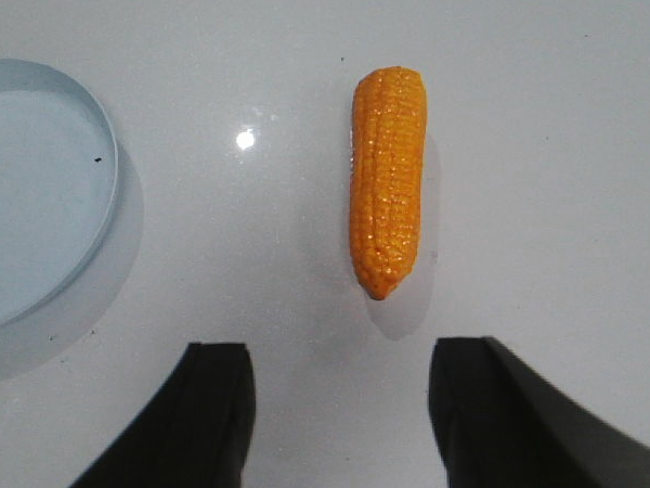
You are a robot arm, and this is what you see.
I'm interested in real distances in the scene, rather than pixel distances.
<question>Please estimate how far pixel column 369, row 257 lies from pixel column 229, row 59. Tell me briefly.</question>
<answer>185 mm</answer>
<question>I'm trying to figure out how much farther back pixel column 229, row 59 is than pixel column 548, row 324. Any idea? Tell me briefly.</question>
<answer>That's about 72 mm.</answer>
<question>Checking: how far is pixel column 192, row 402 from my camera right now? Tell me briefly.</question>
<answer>The depth is 92 mm.</answer>
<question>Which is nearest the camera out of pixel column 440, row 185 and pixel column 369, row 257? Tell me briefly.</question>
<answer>Pixel column 369, row 257 sits closer.</answer>
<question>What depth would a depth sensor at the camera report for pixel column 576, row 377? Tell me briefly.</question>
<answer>The camera is 283 mm from pixel column 576, row 377.</answer>
